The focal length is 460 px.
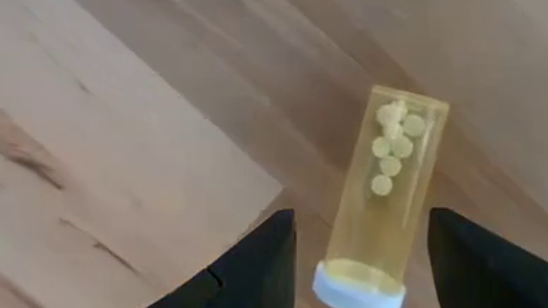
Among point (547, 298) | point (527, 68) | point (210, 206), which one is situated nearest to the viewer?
point (547, 298)

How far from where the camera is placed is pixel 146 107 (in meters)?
0.154

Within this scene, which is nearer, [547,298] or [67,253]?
[547,298]

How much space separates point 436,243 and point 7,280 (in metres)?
0.151

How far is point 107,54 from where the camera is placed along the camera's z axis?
0.506 feet

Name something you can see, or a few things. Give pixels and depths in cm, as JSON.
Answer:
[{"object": "yellow bottle", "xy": [391, 199], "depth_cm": 13.6}]

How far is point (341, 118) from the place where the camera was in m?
0.144

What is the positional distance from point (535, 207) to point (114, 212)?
0.138 m

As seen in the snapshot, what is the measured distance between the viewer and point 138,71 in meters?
0.153

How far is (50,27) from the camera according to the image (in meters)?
0.156

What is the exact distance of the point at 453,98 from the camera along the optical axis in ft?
0.447

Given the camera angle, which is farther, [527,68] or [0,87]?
[0,87]

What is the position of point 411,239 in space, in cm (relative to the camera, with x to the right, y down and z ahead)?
(4.2, 2.6, 13.8)

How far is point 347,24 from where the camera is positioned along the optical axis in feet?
0.456

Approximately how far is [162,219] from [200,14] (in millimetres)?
68

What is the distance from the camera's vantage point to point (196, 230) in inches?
6.20

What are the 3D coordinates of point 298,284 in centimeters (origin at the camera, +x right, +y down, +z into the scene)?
(0.9, 4.4, 15.4)

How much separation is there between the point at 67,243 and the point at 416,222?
0.387 ft
